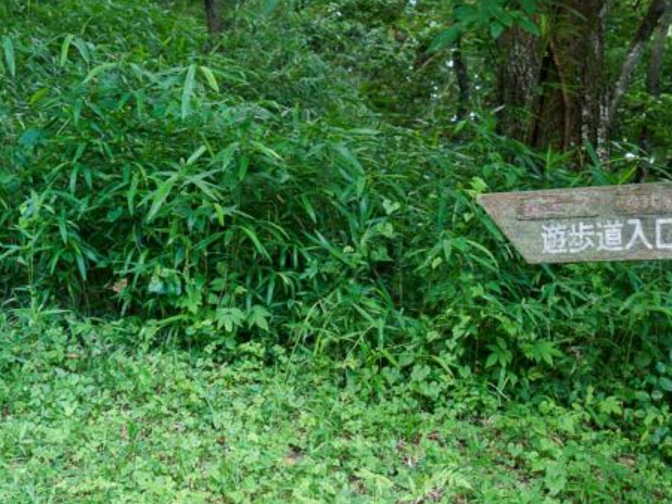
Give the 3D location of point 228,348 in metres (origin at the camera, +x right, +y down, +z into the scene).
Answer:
(-0.50, 0.44, 4.46)

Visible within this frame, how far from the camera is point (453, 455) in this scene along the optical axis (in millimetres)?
3979

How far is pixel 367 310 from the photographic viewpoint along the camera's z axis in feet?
15.0

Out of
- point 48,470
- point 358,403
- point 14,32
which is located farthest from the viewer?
point 14,32

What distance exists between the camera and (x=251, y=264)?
15.6 ft

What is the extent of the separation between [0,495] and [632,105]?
909cm

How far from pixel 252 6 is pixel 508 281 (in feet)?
15.8

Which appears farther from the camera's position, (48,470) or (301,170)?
(301,170)

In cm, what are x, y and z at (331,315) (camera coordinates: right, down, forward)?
(-2, 29, 454)

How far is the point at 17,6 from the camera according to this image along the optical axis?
7.69 meters

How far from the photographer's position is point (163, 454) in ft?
12.4

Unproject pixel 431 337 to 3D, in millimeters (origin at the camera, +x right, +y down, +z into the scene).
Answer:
(434, 390, 4478)

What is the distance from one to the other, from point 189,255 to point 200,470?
1.19 metres

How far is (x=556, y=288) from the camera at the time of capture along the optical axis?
4709 millimetres

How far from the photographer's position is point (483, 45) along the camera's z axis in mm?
6807

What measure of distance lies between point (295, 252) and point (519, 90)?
1891 mm

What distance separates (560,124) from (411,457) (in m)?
2.41

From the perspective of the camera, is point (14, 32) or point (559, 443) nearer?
point (559, 443)

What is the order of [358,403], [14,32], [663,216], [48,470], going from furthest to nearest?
[14,32] > [358,403] > [48,470] > [663,216]

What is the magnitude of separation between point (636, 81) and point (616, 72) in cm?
80

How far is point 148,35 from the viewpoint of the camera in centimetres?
712

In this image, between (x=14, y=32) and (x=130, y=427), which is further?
(x=14, y=32)

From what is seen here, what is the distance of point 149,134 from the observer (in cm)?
492
